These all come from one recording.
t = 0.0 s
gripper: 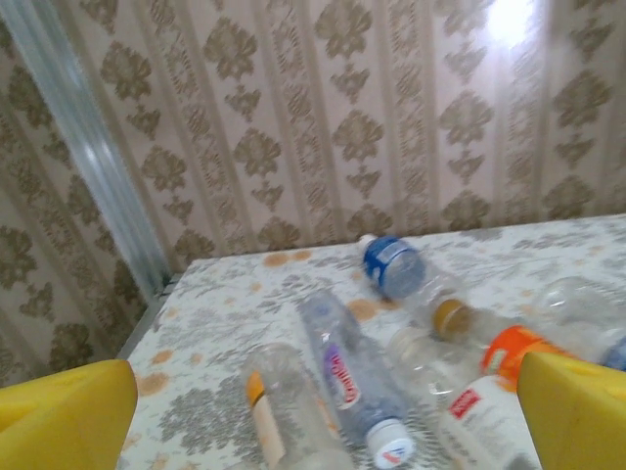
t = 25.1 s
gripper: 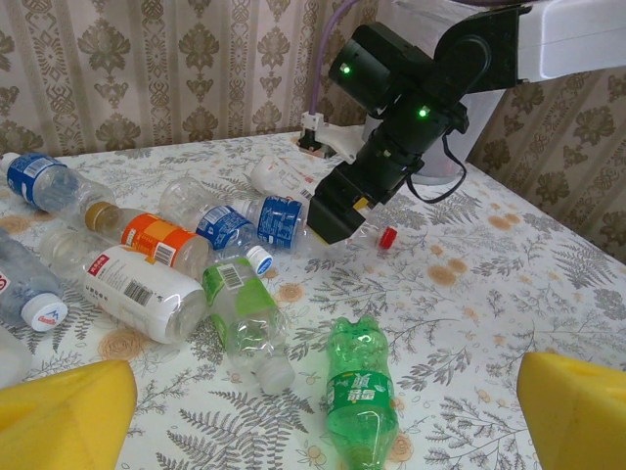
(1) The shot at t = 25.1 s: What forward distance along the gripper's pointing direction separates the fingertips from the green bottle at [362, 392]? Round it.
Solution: 0.16 m
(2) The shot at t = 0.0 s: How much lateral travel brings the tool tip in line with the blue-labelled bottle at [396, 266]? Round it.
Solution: right: 0.09 m
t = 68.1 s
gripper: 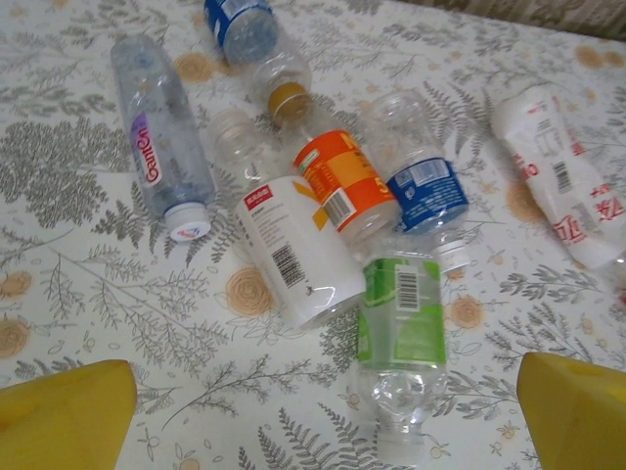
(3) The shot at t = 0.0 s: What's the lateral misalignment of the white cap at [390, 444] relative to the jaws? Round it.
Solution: right: 0.05 m
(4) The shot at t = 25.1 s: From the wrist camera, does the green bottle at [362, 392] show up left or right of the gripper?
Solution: right
